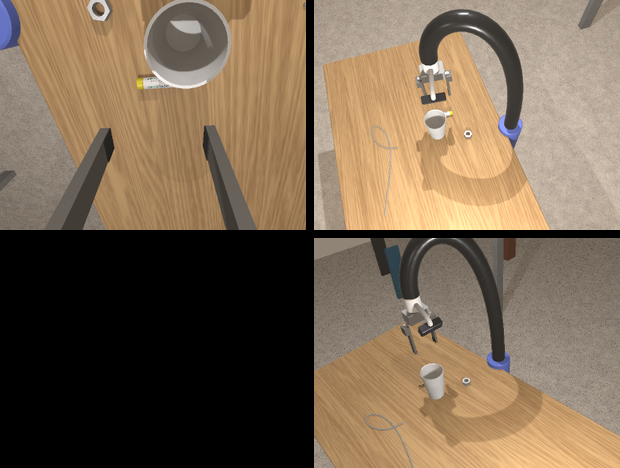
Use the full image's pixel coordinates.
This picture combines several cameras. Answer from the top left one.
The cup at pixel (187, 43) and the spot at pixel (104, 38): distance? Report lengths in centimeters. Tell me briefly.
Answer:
11.7 cm or so.
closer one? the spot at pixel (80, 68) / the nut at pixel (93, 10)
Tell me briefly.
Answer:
The nut at pixel (93, 10) is in front.
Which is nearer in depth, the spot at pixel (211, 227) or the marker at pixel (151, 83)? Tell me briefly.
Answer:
The marker at pixel (151, 83) is nearer the lens.
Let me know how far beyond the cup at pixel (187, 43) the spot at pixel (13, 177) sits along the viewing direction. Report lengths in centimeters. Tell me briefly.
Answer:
by 144.6 cm
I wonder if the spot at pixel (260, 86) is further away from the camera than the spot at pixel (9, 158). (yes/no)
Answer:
No
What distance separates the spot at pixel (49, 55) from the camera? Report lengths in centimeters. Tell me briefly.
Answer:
I'd estimate 30.5 cm.
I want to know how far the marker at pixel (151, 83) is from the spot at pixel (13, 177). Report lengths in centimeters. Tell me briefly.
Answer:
Best guess: 191.8 cm.
